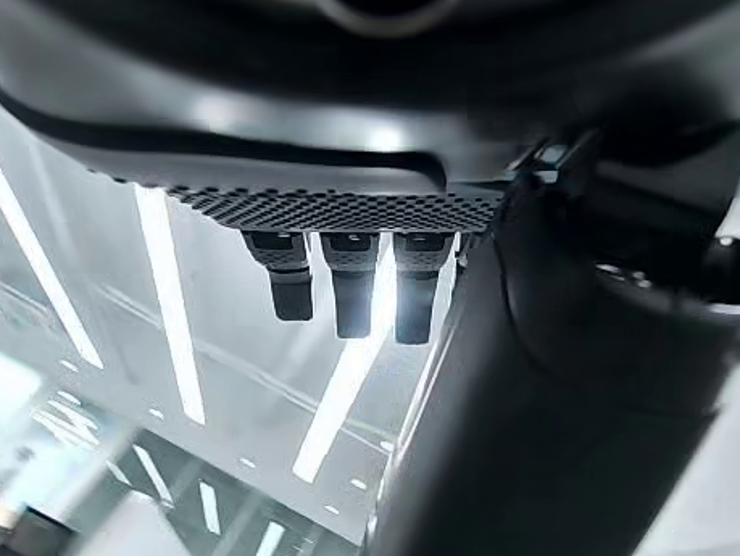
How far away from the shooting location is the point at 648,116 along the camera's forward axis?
5.4cm

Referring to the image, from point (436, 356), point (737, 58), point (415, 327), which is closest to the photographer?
point (737, 58)

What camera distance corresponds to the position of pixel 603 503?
6.2 cm

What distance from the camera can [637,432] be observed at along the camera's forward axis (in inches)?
2.26

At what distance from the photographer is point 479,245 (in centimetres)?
6.5

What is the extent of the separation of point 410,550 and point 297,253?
10.5cm

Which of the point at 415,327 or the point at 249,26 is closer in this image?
the point at 249,26

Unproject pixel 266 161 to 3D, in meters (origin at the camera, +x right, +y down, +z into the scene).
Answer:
(-0.013, -0.014, 0.064)

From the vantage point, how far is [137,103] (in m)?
0.057

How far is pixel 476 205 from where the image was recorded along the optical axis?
80mm

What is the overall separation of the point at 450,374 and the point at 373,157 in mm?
31

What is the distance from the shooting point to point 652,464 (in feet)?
0.193

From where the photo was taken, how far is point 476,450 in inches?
2.55

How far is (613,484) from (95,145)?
0.078 meters

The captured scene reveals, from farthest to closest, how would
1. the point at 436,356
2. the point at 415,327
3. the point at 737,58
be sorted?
1. the point at 415,327
2. the point at 436,356
3. the point at 737,58

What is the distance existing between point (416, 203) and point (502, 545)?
0.177ft

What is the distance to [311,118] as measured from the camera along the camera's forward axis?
0.192 ft

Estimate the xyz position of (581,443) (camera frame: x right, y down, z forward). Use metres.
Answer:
(0.027, 0.021, 0.060)

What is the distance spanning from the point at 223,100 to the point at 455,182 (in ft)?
0.096

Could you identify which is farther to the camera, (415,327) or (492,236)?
(415,327)

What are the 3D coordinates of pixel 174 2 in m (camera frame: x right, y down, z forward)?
(-0.019, -0.026, 0.050)

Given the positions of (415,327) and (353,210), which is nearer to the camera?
(353,210)
